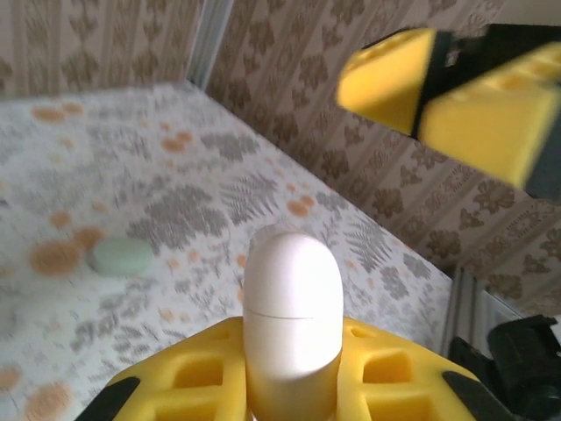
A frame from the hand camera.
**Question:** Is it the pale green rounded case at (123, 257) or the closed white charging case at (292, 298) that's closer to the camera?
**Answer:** closed white charging case

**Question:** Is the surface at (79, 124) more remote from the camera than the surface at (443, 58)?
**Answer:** Yep.

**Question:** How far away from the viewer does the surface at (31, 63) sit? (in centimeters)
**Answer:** 51.8

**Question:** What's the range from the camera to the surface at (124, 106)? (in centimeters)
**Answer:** 60.1

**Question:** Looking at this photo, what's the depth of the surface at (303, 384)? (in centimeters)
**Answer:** 6.3

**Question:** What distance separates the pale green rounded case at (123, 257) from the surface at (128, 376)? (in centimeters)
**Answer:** 32.9

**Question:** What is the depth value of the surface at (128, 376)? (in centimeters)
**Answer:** 6.2

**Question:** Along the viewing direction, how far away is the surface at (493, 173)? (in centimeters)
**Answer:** 12.2

